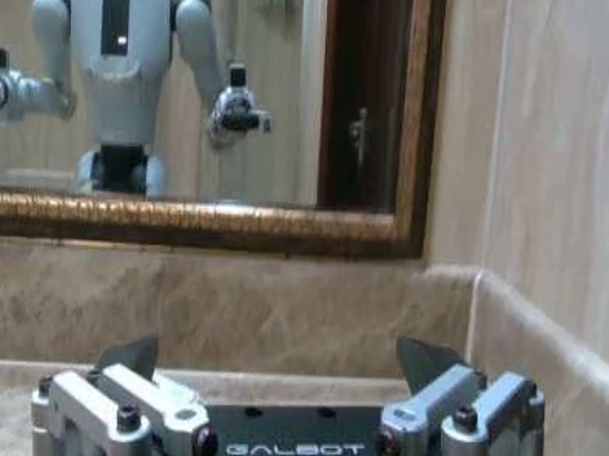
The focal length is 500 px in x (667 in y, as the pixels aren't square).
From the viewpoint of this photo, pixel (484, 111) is 64.5 centimetres away.
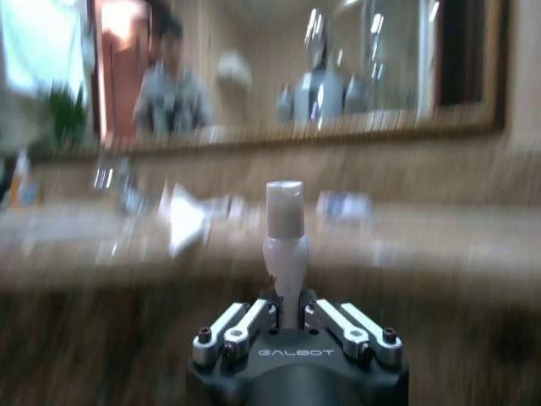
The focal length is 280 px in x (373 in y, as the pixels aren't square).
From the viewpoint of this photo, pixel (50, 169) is 92.8 centimetres away.
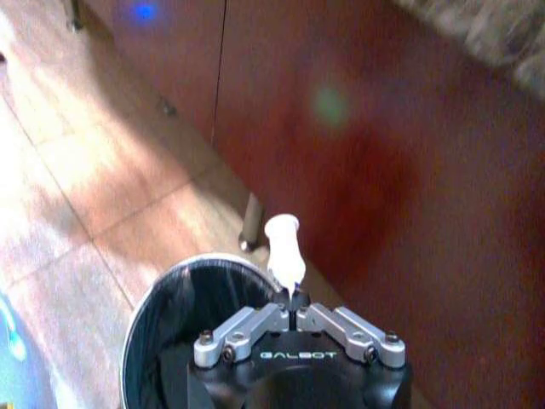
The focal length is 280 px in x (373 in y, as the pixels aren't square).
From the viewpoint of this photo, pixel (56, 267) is 61.6 centimetres away.
